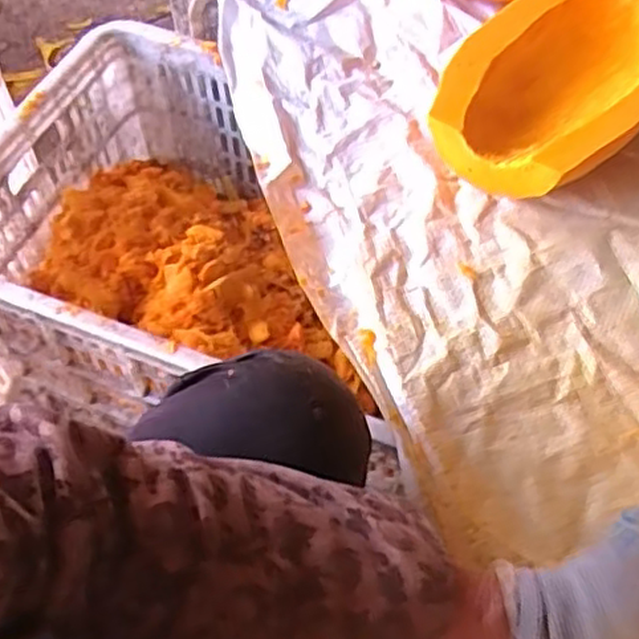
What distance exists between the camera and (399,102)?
65.4cm

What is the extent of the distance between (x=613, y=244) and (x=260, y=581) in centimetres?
38.3

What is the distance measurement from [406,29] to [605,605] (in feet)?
1.799

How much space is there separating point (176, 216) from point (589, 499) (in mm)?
548

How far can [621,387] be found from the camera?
50.7 cm

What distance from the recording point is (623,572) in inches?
13.05

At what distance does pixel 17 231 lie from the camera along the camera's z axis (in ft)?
2.600

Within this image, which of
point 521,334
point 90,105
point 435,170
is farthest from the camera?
point 90,105

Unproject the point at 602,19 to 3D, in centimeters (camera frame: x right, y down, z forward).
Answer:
(24.4, -25.9, 64.1)

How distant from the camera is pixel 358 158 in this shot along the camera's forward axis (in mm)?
620

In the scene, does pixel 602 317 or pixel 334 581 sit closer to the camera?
pixel 334 581

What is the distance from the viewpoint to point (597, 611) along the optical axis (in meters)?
0.329

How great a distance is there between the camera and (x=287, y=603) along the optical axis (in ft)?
1.091

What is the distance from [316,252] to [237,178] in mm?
415

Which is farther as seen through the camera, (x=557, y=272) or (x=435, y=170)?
(x=435, y=170)

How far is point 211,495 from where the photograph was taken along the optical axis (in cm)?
33.4

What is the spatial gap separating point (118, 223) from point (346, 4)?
0.325 m

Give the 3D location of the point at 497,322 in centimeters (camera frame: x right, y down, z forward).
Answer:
(12.6, 0.2, 53.2)

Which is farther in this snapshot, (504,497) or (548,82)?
(548,82)

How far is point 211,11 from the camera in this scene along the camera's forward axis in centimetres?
78.6

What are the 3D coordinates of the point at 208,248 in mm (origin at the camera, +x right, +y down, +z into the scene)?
(-110, -71, 768)

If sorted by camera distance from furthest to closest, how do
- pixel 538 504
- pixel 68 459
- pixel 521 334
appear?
pixel 521 334
pixel 538 504
pixel 68 459

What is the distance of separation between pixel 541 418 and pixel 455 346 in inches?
2.94
